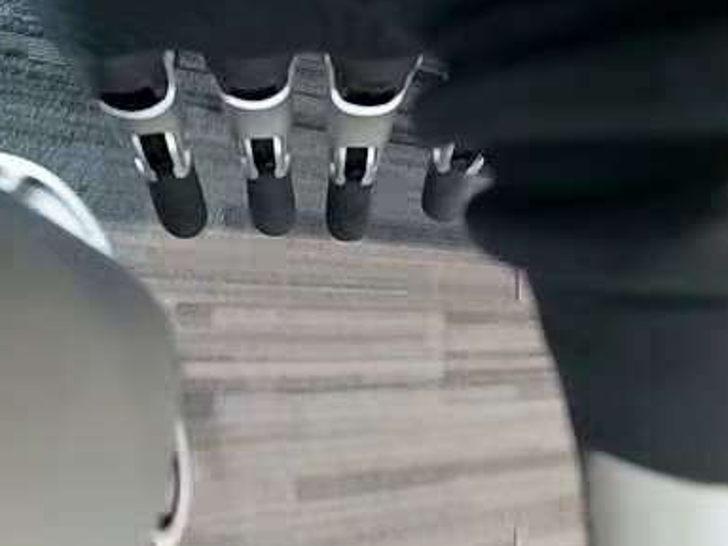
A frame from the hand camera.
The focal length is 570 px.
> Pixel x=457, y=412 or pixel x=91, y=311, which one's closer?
Pixel x=91, y=311 is the nearer one.
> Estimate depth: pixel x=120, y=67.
I'd say 9.8 centimeters.
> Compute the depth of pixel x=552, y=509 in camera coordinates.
Pixel x=552, y=509 sits about 84.4 centimeters away.
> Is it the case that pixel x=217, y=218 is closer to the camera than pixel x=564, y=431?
Yes
